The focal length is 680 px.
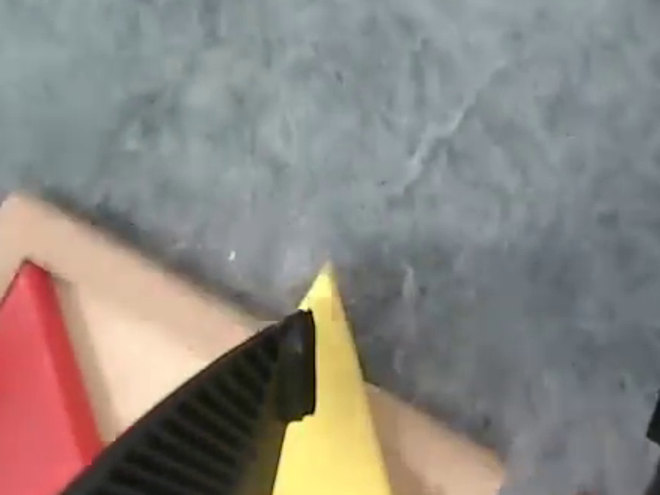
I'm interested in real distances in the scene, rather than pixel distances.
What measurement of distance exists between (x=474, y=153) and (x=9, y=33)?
0.104m

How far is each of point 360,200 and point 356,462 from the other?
0.058m

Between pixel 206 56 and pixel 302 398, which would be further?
pixel 206 56

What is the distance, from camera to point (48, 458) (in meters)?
0.150

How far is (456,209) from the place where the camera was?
152 mm

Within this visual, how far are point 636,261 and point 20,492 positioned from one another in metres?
0.145

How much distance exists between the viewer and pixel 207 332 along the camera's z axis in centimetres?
14.8

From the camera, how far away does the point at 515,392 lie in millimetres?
158

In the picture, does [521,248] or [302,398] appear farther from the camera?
[521,248]

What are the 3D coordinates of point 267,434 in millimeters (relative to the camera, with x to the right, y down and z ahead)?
(-9, 28, 105)

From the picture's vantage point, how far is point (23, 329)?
0.146 meters

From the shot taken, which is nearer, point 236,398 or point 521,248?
point 236,398

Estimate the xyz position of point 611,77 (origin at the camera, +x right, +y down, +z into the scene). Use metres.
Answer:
(0.062, -0.038, 0.149)

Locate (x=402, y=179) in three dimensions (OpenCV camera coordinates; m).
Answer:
(0.016, -0.015, 0.151)

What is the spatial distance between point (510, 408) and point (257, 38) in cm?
10.2

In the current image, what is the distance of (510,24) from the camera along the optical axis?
0.483 ft

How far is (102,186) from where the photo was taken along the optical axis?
0.497 ft

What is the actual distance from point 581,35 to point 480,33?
0.073 ft

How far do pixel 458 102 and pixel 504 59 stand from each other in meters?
0.014

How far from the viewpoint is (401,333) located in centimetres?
15.6

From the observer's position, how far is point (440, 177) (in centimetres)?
15.1
